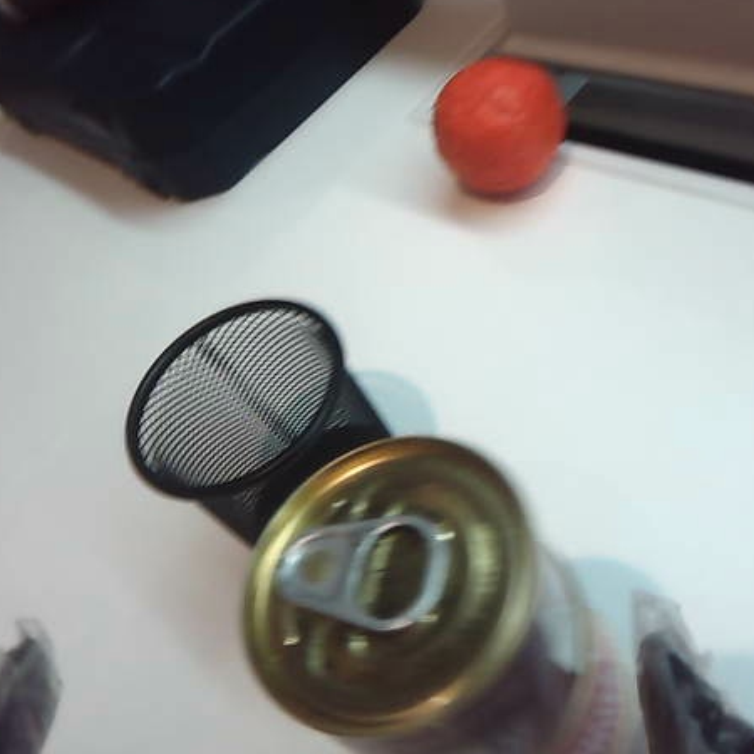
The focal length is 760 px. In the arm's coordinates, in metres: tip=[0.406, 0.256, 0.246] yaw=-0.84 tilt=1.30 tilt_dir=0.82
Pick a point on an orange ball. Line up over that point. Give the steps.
Orange ball: pixel (498, 111)
Spot straight below the gripper: (409, 713)
Error right in the image ≈ 0.008 m
Error up in the image ≈ 0.327 m
Image right, in the arm's axes = (cos(yaw), sin(yaw)) = (cos(-0.84), sin(-0.84)) = (0.667, -0.745)
Image up, in the arm's axes = (-sin(yaw), cos(yaw)) = (0.745, 0.667)
Move = error right * image right + error up * image up = 0.008 * (0.667, -0.745) + 0.327 * (0.745, 0.667) = (0.249, 0.212) m
New position = tip + move = (0.406, 0.256) + (0.249, 0.212) = (0.655, 0.468) m
Length of the move = sqrt(0.249^2 + 0.212^2) = 0.327 m
Lined up before the move (within 0.02 m)? 0.327 >= 0.02, so no
